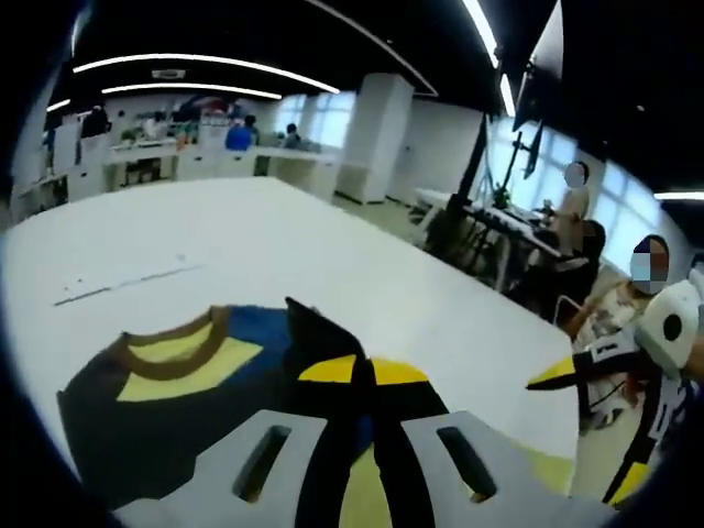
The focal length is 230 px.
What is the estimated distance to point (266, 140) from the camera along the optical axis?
13.383 feet

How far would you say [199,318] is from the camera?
0.203 metres

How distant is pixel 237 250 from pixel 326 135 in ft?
17.092

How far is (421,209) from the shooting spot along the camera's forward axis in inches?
88.56

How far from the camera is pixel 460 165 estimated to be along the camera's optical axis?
12.772 ft

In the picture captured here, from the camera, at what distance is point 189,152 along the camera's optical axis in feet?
4.937

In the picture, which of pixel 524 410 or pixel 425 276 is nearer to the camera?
pixel 524 410

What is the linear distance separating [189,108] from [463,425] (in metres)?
6.413

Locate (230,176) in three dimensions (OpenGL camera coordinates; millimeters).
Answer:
(-1238, 779, -1855)

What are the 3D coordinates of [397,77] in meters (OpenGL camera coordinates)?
(0.646, 3.279, -3.248)

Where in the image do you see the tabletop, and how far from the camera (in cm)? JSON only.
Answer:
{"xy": [220, 237], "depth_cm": 37.1}

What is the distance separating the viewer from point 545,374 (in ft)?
0.450

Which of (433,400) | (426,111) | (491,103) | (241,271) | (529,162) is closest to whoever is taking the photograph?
(433,400)

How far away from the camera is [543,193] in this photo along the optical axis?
310.5 cm

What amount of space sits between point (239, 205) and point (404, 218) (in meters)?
3.516

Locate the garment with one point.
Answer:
(166, 385)

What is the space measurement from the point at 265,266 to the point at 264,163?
3355mm

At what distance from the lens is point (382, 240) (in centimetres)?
55.4

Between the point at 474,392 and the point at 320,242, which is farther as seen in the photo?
the point at 320,242
